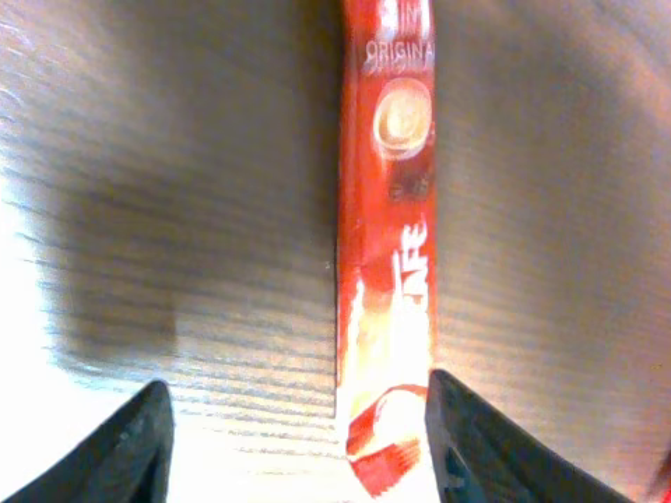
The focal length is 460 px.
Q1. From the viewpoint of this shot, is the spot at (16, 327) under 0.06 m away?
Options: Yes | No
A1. No

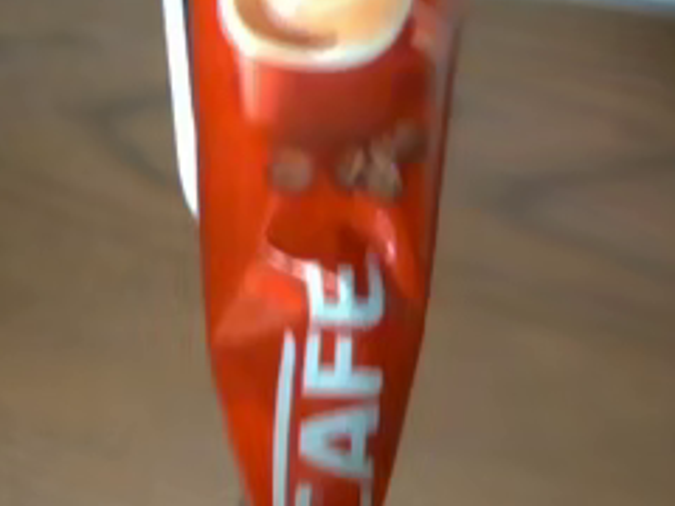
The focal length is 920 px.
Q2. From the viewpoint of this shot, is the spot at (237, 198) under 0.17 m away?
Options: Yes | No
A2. Yes

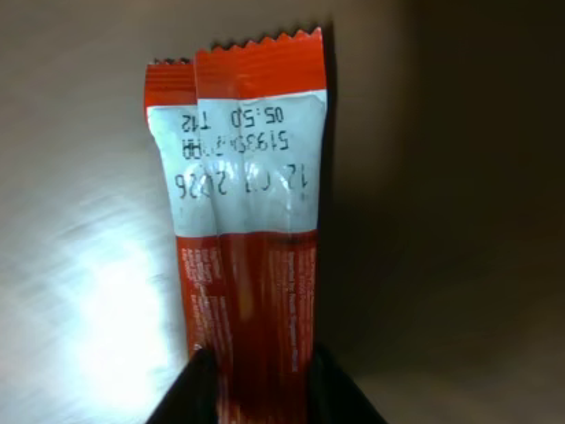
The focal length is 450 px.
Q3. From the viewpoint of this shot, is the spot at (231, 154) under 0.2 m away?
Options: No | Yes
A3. Yes

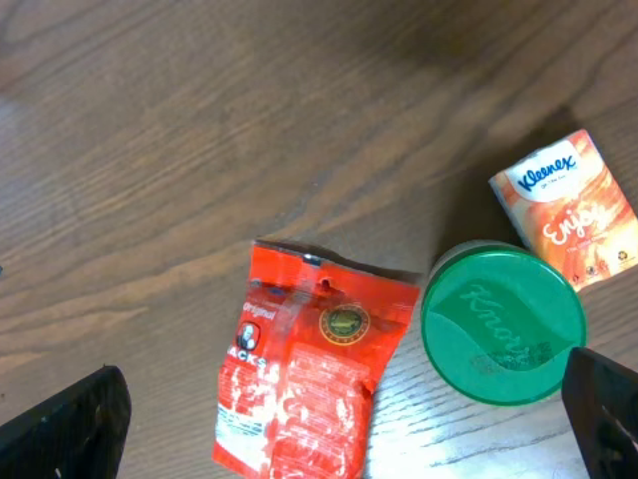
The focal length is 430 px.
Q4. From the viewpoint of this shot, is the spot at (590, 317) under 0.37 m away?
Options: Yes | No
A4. Yes

